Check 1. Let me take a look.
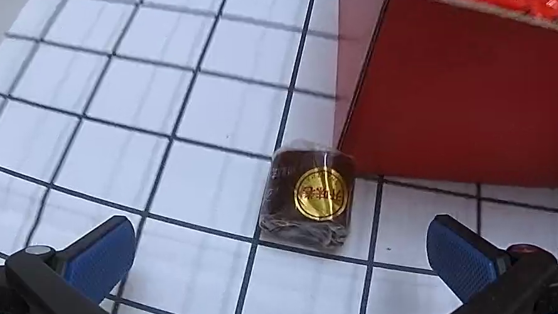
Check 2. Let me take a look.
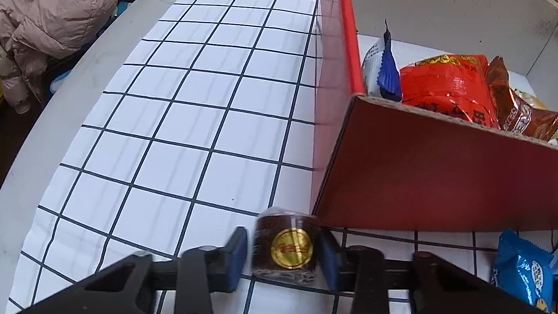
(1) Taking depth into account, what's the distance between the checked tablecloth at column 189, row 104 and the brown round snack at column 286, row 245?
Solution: 14.0cm
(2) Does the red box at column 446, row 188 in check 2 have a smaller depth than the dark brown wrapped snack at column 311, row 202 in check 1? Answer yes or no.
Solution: Yes
